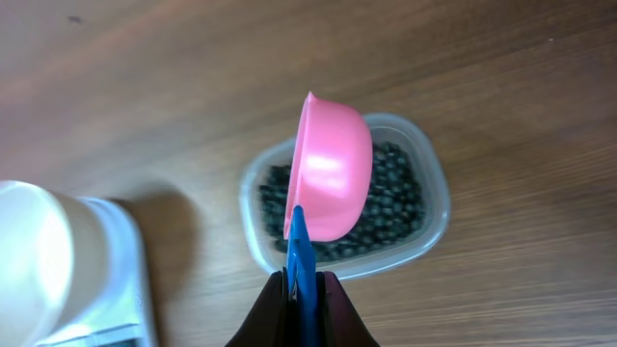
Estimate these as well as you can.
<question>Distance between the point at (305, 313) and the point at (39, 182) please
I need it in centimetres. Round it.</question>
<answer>55 cm</answer>
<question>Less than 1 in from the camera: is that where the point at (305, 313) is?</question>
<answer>No</answer>
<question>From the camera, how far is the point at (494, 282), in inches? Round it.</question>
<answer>11 in</answer>
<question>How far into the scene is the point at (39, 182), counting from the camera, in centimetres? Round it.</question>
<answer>46 cm</answer>
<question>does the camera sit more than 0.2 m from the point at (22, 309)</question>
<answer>Yes</answer>
